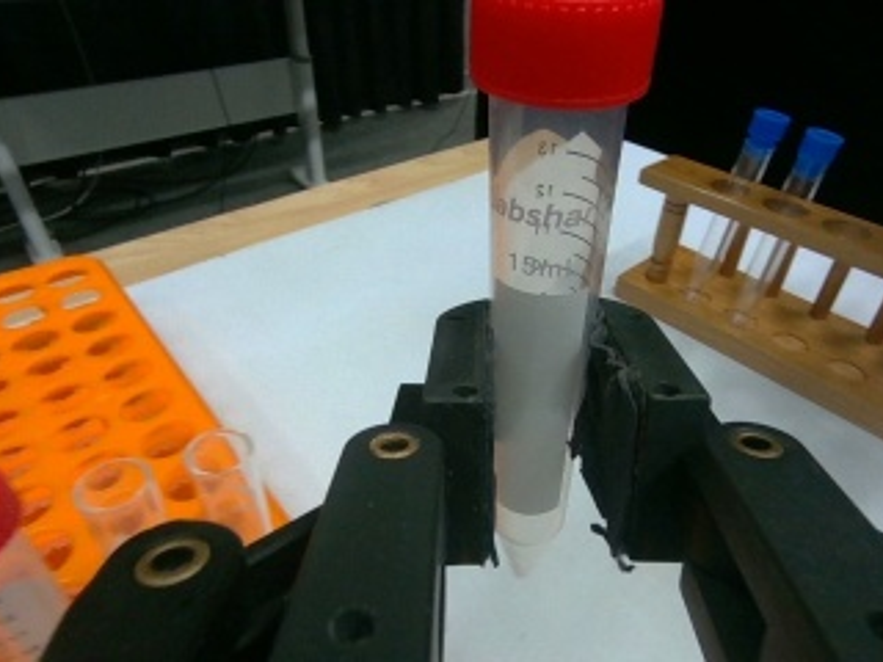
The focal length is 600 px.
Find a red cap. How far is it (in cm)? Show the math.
Pixel: (561, 51)
Edge pixels: (473, 55), (652, 55)
Size in pixels = 652 − 473 = 179 px
Actual size ≈ 1.8 cm
Distance = focal length × actual size ÷ size in pixels = 600 × 1.8 ÷ 179 = 6.0 cm
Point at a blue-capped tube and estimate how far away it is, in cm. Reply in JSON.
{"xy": [768, 263], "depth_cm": 32.8}
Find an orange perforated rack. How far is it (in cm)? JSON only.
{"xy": [45, 387], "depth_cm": 22.9}
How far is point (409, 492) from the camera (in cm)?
6.3
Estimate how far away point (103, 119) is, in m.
1.440
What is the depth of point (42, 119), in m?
1.359
